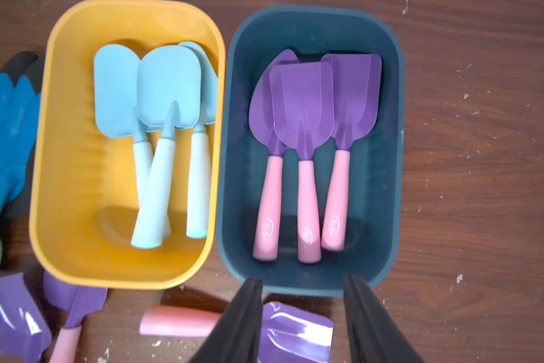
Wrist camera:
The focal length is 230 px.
With depth held fixed, what translation aligns the gripper with the purple shovel located at (302, 83)? 0.8 centimetres to the right and 4.5 centimetres up
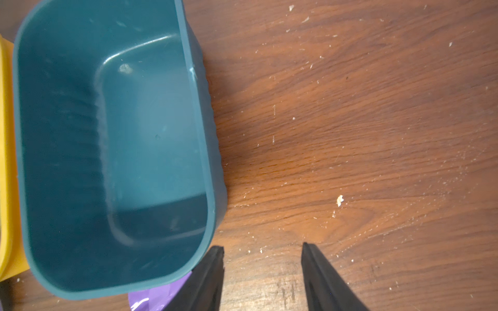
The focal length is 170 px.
With depth held fixed, what translation aligns the gripper with the purple scoop? 10.7 centimetres to the left and 11.3 centimetres down
